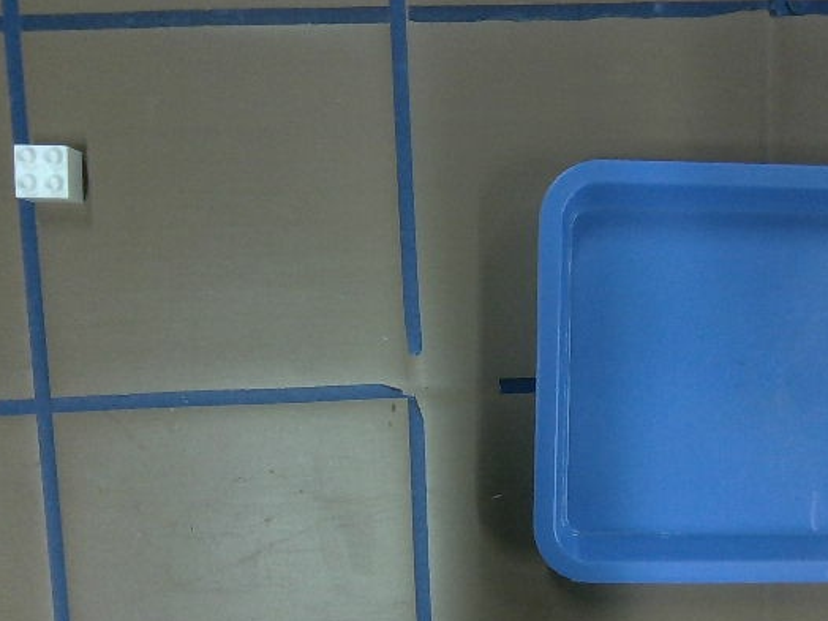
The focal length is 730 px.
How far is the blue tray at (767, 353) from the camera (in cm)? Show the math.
Actual size: about 26.3 cm
Edge pixels: (765, 166), (765, 580)
Size in the image = 580 - 166 = 414 px
Distance from the camera = focal length * actual size / size in the image = 730 * 26.3 / 414 = 46.4 cm
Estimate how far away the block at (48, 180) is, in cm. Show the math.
Actual size: about 3.4 cm
Edge pixels: (48, 144), (48, 201)
Size in the image = 201 - 144 = 57 px
Distance from the camera = focal length * actual size / size in the image = 730 * 3.4 / 57 = 43.5 cm
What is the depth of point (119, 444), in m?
0.479
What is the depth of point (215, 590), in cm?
49.0
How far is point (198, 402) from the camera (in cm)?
47.9
